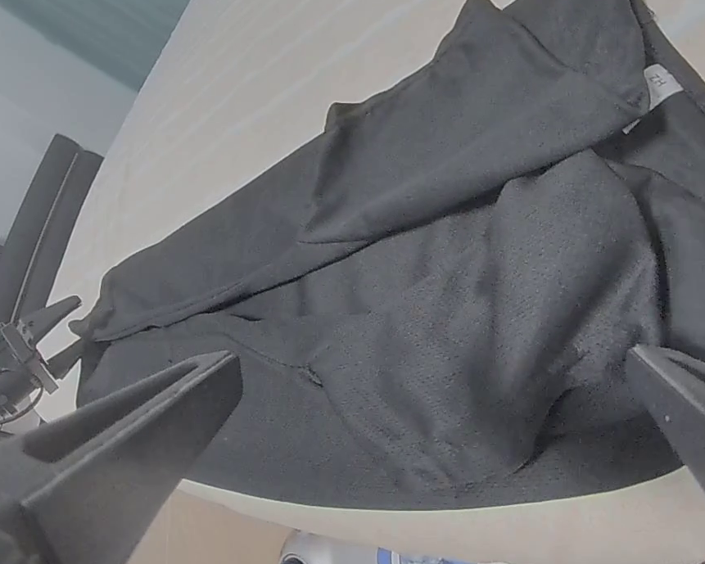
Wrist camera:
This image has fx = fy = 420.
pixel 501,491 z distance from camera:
140 millimetres
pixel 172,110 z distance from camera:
634 millimetres
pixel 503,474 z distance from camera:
136 millimetres
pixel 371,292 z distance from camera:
206 millimetres
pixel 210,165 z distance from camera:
425 millimetres
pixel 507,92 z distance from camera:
169 millimetres
